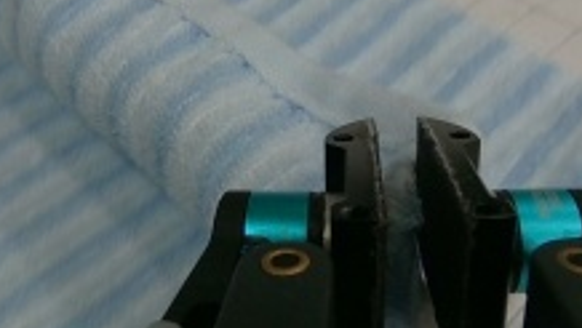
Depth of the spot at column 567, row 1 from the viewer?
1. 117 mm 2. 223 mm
2
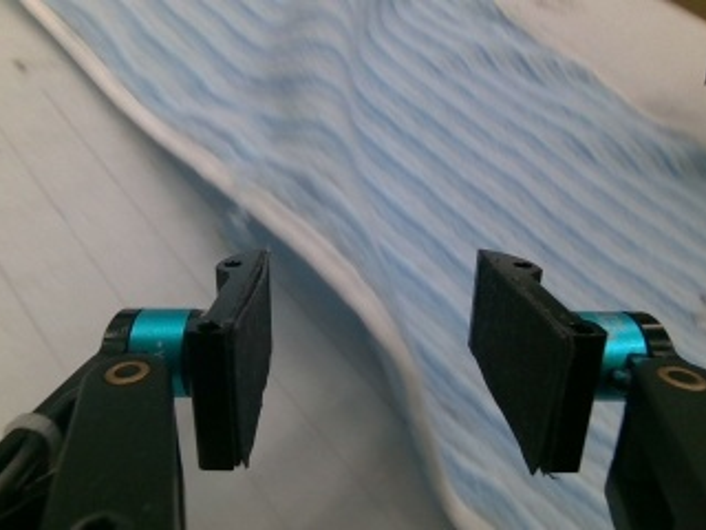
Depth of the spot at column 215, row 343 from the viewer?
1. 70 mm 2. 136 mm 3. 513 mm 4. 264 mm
1
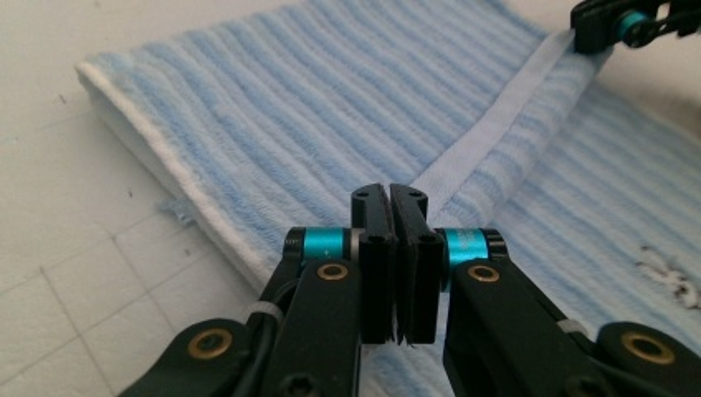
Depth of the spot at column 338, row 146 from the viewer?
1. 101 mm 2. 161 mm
2
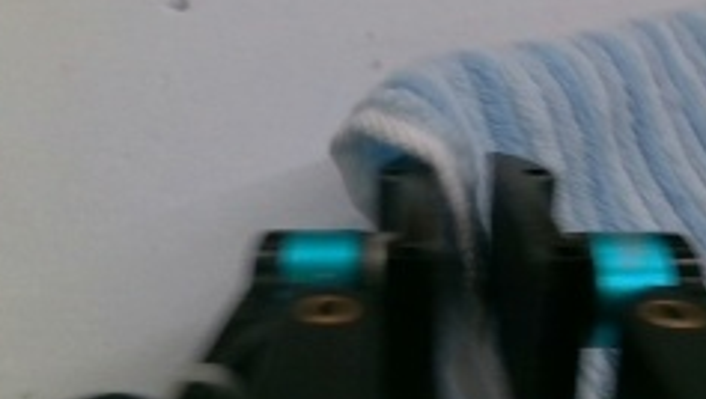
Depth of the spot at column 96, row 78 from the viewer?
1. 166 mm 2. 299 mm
1
